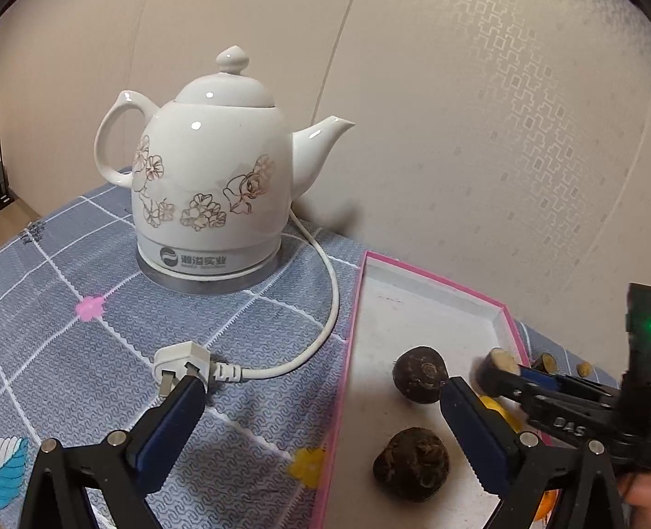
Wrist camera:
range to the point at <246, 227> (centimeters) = 21
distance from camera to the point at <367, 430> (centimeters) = 16
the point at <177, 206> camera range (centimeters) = 17
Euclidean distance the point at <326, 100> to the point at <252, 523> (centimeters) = 39
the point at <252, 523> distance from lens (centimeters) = 10
